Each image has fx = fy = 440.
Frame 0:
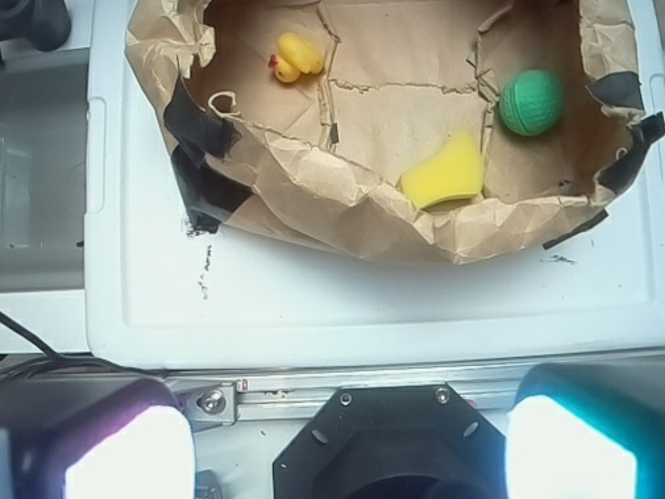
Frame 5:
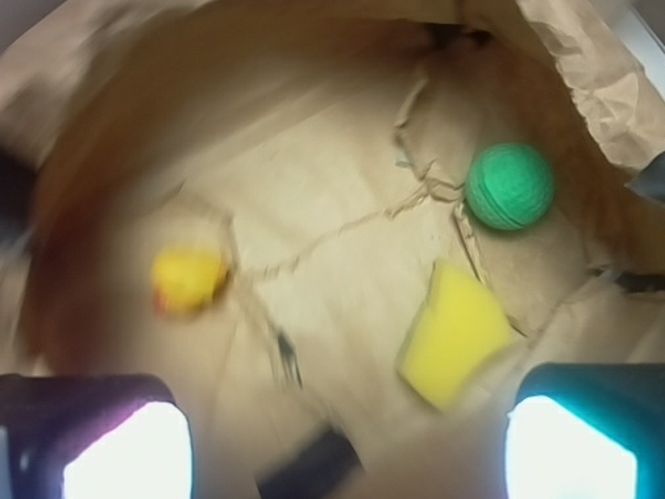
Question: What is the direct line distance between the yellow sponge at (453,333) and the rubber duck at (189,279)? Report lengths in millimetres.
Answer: 125 mm.

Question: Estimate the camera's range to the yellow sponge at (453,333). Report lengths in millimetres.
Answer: 195 mm.

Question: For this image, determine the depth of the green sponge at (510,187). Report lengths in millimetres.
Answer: 195 mm.

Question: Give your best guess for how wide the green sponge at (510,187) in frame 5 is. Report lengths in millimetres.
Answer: 40 mm.

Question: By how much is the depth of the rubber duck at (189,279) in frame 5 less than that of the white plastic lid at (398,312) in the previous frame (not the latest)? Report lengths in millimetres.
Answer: 81 mm.

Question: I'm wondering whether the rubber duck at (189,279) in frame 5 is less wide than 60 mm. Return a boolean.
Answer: True

